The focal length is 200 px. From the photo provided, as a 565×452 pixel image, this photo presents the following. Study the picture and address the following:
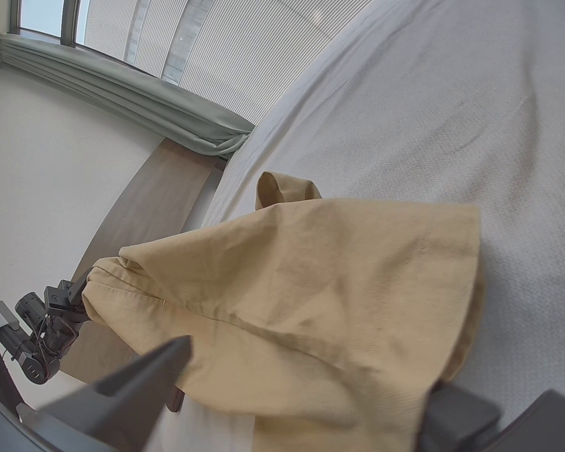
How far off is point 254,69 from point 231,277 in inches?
49.13

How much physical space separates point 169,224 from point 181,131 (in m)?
0.59

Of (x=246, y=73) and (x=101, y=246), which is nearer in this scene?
(x=101, y=246)

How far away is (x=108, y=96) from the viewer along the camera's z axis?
2.945 ft

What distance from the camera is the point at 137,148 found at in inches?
42.73

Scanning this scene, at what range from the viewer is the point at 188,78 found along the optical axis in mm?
1034

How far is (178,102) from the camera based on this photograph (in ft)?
3.31

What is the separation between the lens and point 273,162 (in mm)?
469

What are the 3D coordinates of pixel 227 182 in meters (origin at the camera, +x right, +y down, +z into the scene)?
(-0.264, -0.212, 0.961)

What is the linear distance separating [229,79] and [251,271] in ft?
4.25

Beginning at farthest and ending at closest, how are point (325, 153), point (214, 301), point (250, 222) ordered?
point (325, 153) > point (214, 301) > point (250, 222)

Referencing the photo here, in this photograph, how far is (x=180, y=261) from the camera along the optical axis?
0.569ft

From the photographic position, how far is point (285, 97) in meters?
0.85

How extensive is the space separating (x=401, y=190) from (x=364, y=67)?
29.4 centimetres

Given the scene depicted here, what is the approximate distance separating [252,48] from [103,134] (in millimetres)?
1061

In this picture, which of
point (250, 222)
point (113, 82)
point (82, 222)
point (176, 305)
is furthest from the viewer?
point (113, 82)

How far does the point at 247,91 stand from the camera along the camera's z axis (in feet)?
3.62

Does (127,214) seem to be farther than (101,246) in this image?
Yes

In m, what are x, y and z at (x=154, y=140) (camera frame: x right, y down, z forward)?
(-0.847, -0.580, 1.169)

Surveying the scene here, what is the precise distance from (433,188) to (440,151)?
0.03 metres

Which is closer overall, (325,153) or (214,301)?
(214,301)

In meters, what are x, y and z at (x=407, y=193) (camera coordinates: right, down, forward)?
(0.094, -0.025, 0.141)

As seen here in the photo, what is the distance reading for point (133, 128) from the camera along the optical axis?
111.1 cm
